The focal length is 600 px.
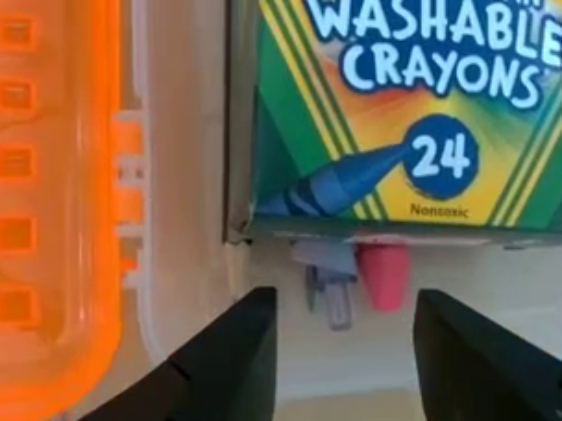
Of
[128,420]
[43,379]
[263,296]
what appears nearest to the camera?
[128,420]

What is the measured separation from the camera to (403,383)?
0.149 metres

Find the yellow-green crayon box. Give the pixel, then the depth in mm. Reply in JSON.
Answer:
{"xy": [422, 54], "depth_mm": 115}

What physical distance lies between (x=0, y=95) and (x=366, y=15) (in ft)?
0.301

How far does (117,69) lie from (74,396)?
78 millimetres

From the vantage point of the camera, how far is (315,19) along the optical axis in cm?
11.2

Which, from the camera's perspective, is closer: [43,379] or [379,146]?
[379,146]

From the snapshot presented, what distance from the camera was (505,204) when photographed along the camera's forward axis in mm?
116

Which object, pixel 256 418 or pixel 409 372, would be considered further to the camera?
pixel 409 372

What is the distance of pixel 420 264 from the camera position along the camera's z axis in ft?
0.505

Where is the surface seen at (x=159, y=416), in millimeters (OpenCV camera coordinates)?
(-13, 21, 62)

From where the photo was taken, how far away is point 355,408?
14.7 centimetres

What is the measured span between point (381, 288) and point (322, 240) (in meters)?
0.019

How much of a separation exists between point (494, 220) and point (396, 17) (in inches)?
1.72

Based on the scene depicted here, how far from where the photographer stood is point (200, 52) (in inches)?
6.02

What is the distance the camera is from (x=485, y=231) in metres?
0.116

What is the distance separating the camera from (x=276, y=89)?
0.111m

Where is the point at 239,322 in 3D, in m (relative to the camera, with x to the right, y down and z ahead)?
(-0.006, 0.017, 0.089)
